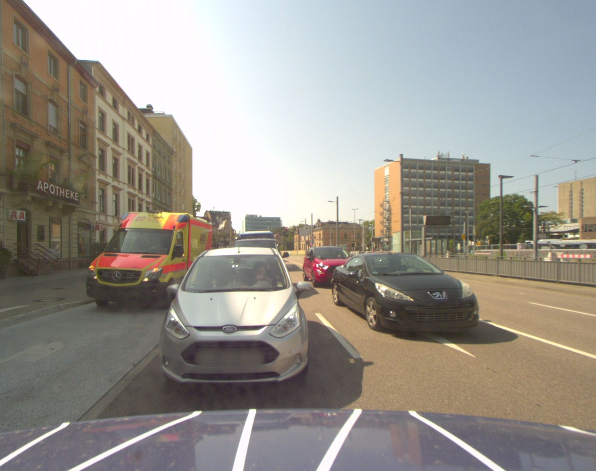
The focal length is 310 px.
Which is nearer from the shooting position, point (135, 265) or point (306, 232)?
point (135, 265)

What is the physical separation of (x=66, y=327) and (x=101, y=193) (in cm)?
2421

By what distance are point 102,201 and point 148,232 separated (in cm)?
2199

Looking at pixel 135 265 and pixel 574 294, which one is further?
pixel 574 294

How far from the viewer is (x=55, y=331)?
539 centimetres

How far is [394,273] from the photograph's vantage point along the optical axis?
7.32m

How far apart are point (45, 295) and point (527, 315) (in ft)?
47.7

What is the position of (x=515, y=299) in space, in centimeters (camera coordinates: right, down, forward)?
(678, 208, 1103)

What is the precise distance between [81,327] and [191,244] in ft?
13.8

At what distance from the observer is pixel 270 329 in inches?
128

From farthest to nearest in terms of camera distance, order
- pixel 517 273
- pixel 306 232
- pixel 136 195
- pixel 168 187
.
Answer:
pixel 306 232, pixel 168 187, pixel 136 195, pixel 517 273

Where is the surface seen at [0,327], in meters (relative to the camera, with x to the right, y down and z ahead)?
(-5.60, 1.71, 4.98)

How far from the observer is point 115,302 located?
6.56 metres

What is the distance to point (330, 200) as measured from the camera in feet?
150

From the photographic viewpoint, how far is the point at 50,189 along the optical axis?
1646 centimetres

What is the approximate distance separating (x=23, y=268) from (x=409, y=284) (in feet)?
62.8

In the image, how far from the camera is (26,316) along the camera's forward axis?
591 cm

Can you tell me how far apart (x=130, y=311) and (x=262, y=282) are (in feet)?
15.3

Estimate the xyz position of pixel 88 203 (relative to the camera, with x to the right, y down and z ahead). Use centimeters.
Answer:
(-1644, -255, 2219)

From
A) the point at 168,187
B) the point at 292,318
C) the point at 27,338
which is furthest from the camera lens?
the point at 168,187

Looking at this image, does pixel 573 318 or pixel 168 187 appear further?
pixel 168 187

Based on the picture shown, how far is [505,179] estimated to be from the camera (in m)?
15.8

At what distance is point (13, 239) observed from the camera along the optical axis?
579 inches
